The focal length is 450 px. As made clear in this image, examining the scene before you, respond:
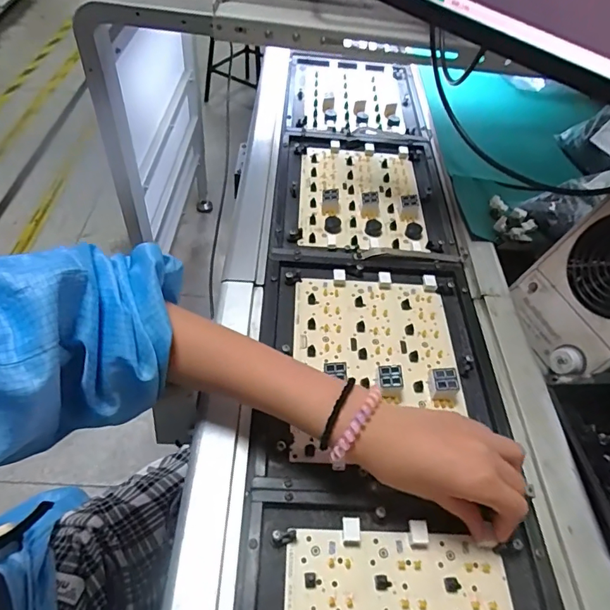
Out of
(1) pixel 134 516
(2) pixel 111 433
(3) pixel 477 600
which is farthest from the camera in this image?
(2) pixel 111 433

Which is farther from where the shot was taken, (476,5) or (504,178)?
(504,178)

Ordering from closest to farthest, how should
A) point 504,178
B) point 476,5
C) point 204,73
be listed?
point 476,5 < point 504,178 < point 204,73

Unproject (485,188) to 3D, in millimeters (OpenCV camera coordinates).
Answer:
(253, -163, 639)

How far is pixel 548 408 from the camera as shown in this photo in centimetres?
42.7

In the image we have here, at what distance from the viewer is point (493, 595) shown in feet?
1.108

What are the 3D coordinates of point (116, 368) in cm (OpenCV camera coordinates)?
(-13.7, 4.6, 33.0)

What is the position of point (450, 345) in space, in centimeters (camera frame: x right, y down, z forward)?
(15.4, 4.3, 48.1)

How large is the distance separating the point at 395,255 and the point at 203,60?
179.2 cm

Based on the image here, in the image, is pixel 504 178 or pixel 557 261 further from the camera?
pixel 504 178

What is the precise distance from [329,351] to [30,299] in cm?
27.3

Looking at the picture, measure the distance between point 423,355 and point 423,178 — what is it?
1.009 ft

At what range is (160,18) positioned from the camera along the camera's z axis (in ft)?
2.077

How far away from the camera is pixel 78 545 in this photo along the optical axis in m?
0.527

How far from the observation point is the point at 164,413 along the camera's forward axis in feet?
1.374

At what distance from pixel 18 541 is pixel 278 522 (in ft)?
1.243

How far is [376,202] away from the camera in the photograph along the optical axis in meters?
0.600

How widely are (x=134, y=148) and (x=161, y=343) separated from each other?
0.759 m

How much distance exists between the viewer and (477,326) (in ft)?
1.634

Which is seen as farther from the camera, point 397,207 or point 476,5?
point 397,207

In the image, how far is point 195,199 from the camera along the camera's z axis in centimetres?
168.1

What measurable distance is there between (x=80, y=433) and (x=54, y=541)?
727 mm

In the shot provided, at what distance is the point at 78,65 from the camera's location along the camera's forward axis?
2.267 meters
